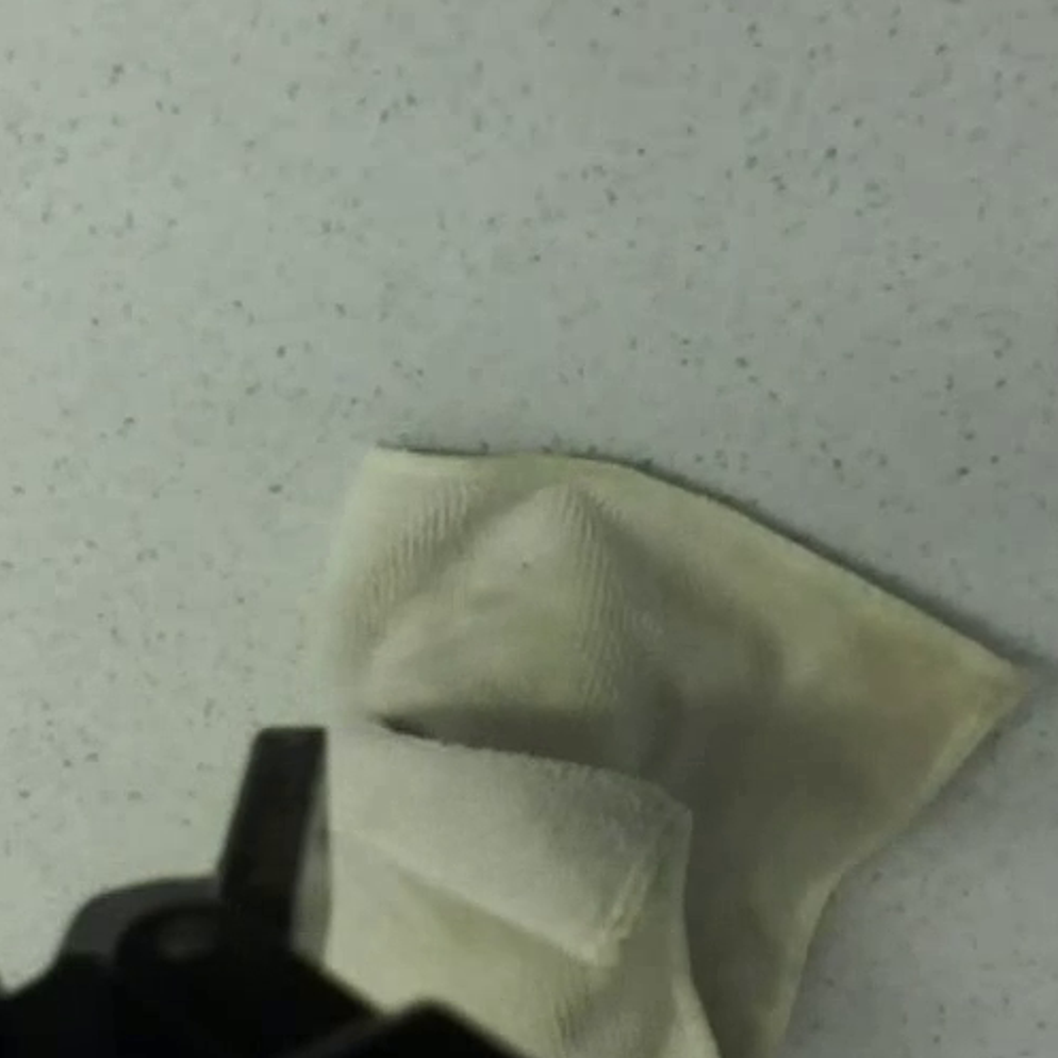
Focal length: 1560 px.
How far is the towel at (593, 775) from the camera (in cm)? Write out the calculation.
Physical size: about 12.8 cm
Edge pixels: (315, 638), (830, 893)
Size in pixels = sqrt((830 - 315)^2 + (893 - 638)^2) = 575 px
Distance from the camera = focal length * physical size / size in pixels = 1560 * 12.8 / 575 = 34.7 cm
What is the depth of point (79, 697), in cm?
35.9
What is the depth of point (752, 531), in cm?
32.0
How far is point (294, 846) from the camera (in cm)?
13.1
